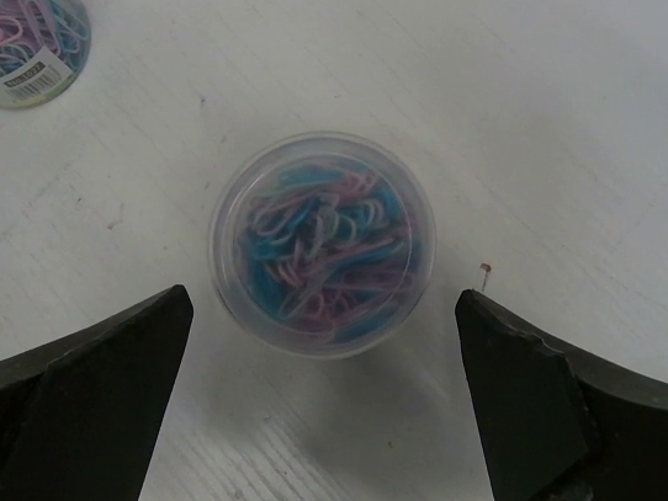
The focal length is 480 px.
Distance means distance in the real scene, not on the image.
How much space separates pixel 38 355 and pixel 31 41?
0.438 feet

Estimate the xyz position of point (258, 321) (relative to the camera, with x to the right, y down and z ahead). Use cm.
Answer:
(-1.9, 1.8, 12.5)

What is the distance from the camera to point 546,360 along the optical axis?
91mm

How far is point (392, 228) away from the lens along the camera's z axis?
0.402 feet

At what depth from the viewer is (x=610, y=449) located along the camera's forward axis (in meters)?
0.067

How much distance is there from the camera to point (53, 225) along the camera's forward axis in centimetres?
18.8

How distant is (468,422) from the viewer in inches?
6.32

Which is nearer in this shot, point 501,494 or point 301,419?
point 501,494

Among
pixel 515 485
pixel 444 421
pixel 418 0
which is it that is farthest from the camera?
pixel 418 0

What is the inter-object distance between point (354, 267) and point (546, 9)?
131 millimetres

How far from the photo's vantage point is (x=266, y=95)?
185mm

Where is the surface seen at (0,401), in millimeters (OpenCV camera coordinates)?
(-48, 22, 69)

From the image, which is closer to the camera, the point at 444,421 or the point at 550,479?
the point at 550,479

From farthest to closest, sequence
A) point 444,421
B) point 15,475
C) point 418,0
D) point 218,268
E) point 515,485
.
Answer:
point 418,0, point 444,421, point 218,268, point 515,485, point 15,475

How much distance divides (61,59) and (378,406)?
0.577 feet

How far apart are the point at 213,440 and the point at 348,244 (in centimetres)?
9.3

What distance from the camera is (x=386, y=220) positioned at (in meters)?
0.123

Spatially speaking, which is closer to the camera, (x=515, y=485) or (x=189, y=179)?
(x=515, y=485)

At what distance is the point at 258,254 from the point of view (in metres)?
0.129

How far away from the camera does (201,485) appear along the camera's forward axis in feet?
0.551

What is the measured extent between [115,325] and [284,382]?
74 millimetres

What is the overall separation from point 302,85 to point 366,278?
0.095 meters

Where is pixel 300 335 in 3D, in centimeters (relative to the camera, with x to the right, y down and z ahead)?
(-0.9, 2.2, 12.3)
